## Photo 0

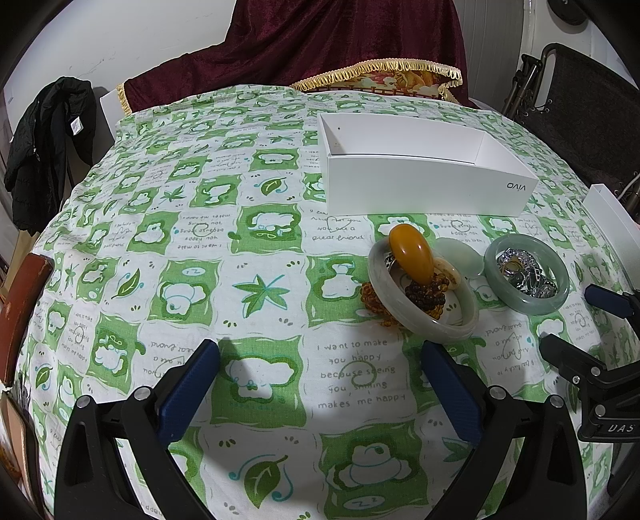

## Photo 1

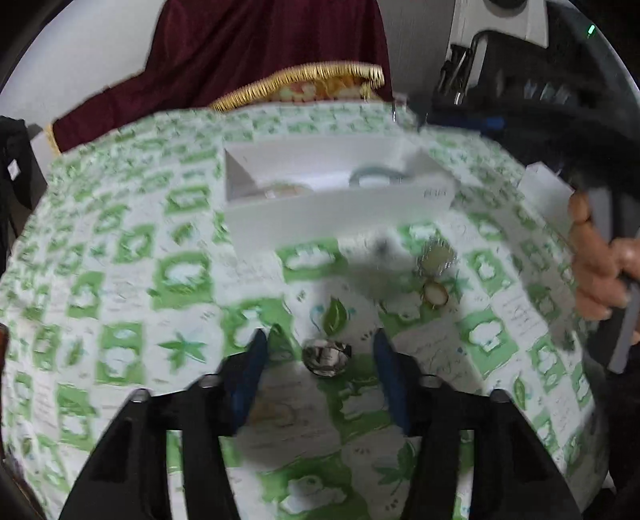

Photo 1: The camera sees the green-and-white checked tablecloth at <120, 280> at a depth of 140 mm.
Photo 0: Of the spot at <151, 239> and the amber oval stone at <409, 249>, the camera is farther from the spot at <151, 239>.
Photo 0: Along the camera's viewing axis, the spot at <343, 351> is 112 mm out.
